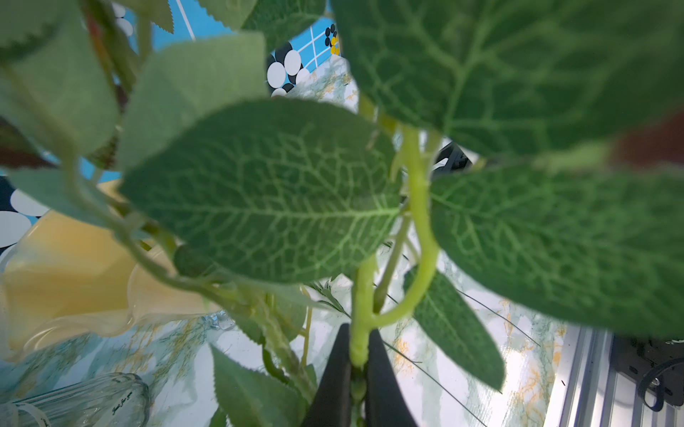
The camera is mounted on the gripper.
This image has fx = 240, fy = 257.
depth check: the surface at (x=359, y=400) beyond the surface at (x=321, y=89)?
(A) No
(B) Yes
A
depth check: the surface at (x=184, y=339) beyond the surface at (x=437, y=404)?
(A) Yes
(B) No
A
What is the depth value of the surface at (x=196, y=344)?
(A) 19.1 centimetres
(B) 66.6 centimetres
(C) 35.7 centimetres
C
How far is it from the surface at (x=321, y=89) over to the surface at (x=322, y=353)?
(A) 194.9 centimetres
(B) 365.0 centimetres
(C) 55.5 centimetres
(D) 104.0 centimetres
C
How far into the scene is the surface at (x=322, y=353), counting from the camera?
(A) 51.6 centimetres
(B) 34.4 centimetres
B
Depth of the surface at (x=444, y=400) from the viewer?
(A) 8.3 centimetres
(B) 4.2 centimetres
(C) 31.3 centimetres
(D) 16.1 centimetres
C
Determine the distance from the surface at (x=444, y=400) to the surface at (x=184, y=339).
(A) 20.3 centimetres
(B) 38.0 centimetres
B
